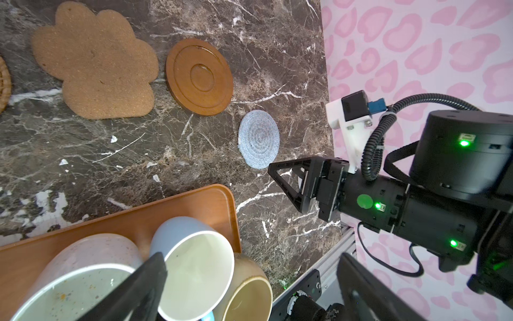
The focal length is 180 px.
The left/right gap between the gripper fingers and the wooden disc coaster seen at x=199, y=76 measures 8 cm to the left.
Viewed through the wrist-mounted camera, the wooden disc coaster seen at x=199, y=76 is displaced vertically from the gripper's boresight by 7 cm up.
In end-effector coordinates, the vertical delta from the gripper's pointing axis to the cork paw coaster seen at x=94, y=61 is 9 cm up.
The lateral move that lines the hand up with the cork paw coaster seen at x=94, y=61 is 18 cm to the left.
